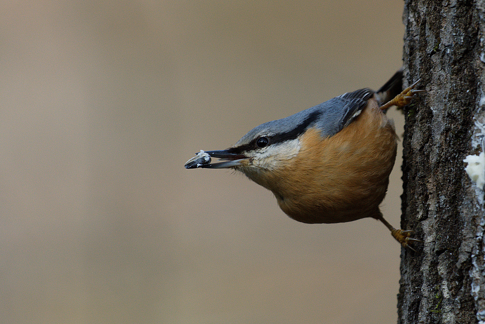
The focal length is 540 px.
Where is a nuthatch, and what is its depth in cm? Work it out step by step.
Position in the image: (325, 158)
Edge pixels: (187, 167), (395, 144)
Span in the image = √((395 − 187)² + (167 − 144)²) = 209 px
Physical span ≈ 9.8 cm
Depth = focal length × physical span / span in the image = 540 × 9.8 / 209 = 25.3 cm
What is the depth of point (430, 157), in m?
0.213
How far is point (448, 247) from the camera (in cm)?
20.1
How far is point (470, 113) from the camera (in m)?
0.196
